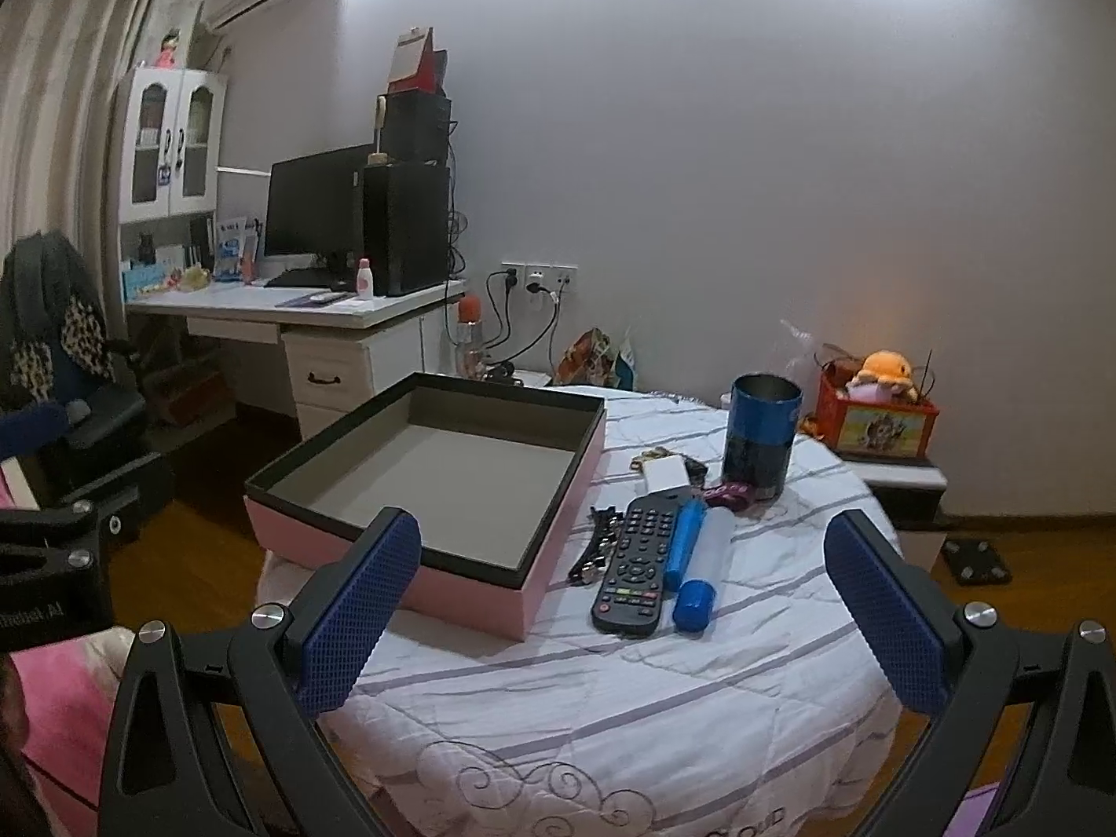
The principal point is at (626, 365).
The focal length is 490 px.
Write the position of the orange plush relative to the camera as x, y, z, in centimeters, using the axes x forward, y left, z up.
(118.5, -73.3, 2.4)
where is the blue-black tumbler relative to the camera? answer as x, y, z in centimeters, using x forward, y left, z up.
(41.5, -12.7, -5.6)
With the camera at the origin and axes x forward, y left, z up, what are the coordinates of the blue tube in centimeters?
(34.9, -4.7, -12.3)
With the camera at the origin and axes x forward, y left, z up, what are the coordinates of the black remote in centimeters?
(33.3, -1.4, -13.4)
